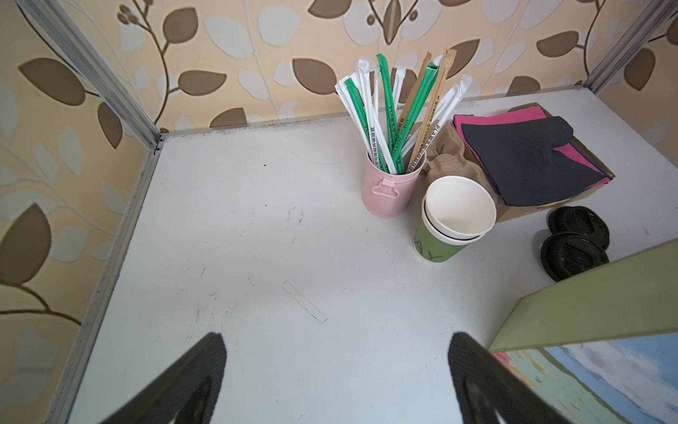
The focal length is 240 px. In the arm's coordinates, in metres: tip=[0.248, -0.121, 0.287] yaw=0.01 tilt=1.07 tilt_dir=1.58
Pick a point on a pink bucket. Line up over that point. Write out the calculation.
Pink bucket: at (387, 190)
Going straight down, the gripper lands at: (334, 374)
Offset right in the picture ~ 0.084 m
Offset up in the picture ~ 0.232 m
Picture right, in the arm's axes = (cos(yaw), sin(yaw)) = (cos(0.01), sin(0.01)) = (1.000, 0.010)
Picture up, in the arm's axes = (-sin(yaw), cos(yaw)) = (-0.010, 1.000)
Move = offset right * picture right + offset up * picture up = 0.084 * (1.000, 0.010) + 0.232 * (-0.010, 1.000) = (0.082, 0.233) m
New position = tip + move = (0.248, -0.121) + (0.082, 0.233) = (0.330, 0.112) m
Length of the move = sqrt(0.082**2 + 0.233**2) = 0.247 m
Lined up before moving (within 0.02 m)? 0.247 >= 0.02, so no
